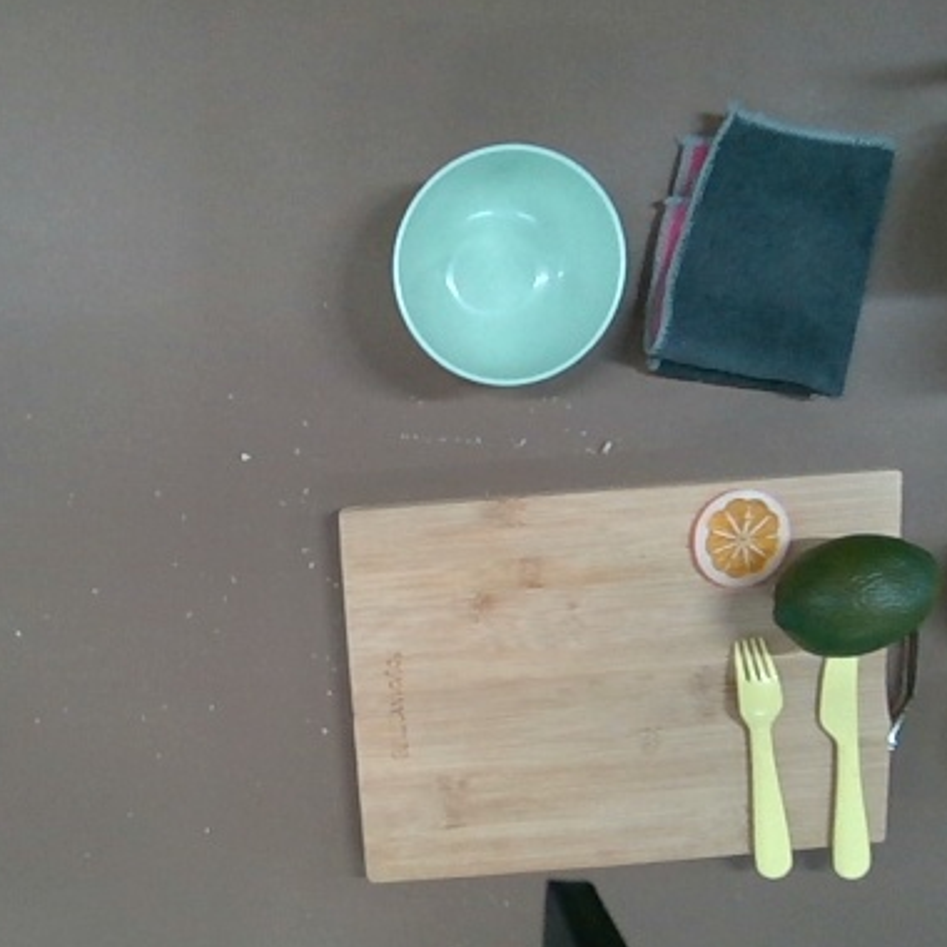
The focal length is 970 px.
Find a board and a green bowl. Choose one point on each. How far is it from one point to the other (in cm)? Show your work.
Board: pixel (576, 674), depth ≈ 57.7 cm
Green bowl: pixel (509, 265), depth ≈ 53.4 cm
Gap in the image plane ≈ 23.7 cm
Depth gap = 57.7 - 53.4 = 4.3 cm
Straight-line distance = √(gap in the image plane² + depth gap²) = √(23.7² + 4.3²) = 24.1 cm
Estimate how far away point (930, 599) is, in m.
0.511
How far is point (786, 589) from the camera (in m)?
0.536
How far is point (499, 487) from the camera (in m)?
0.568
